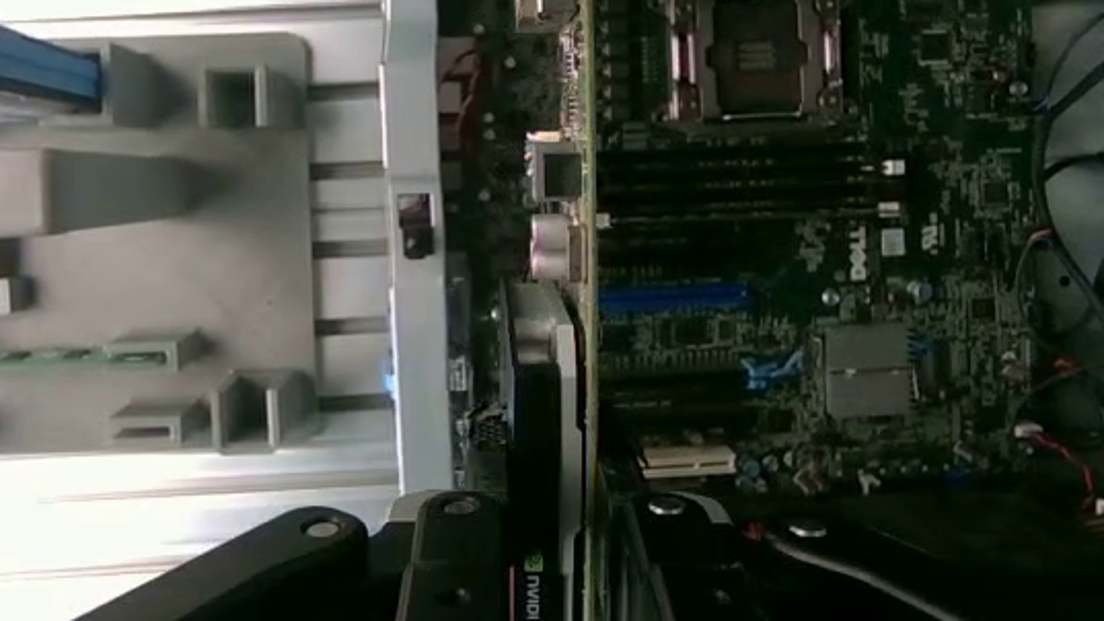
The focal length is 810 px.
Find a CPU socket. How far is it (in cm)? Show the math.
Pixel: (753, 40)
Edge pixels: (671, 51), (840, 48)
Apparent span = sqrt((840 - 671)^2 + (51 - 48)^2) = 169 px
Real span ≈ 8.3 cm
Depth = focal length * real span / apparent span = 810 * 8.3 / 169 = 39.8 cm
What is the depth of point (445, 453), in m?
0.246
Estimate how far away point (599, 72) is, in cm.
39.4
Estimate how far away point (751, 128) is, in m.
0.394
